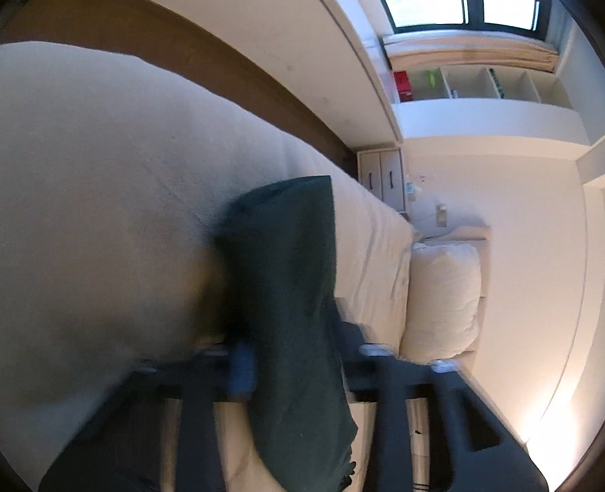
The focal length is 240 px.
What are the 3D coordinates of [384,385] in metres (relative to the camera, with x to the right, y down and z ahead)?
(0.026, 0.044, 0.064)

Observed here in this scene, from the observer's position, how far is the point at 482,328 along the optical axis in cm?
155.2

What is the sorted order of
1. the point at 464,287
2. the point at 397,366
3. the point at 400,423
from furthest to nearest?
the point at 464,287 > the point at 397,366 > the point at 400,423

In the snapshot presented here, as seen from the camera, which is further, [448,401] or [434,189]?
[434,189]

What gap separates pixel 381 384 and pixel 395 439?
2.2 centimetres

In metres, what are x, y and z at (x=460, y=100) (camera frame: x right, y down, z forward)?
(1.359, -1.234, 1.424)

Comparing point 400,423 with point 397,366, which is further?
point 397,366

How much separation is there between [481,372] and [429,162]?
1.965 meters

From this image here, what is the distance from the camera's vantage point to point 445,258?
1.087m

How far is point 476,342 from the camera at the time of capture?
1.568 metres

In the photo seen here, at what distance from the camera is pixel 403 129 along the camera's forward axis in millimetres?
1699

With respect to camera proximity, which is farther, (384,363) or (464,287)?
(464,287)

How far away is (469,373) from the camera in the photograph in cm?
157.8

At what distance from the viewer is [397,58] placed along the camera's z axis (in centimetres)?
149.4

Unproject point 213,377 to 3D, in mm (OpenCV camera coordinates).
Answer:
(-30, 45, 70)

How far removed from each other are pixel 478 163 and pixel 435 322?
4.366 ft

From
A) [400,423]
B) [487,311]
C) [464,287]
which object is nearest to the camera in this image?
[400,423]

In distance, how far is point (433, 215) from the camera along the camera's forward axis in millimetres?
1842

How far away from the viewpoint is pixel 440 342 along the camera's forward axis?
42.78 inches

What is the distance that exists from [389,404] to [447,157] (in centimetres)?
204.7

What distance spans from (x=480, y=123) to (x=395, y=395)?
7.153 ft

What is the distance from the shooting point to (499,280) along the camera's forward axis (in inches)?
59.71

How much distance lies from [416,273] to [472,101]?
5.351 feet
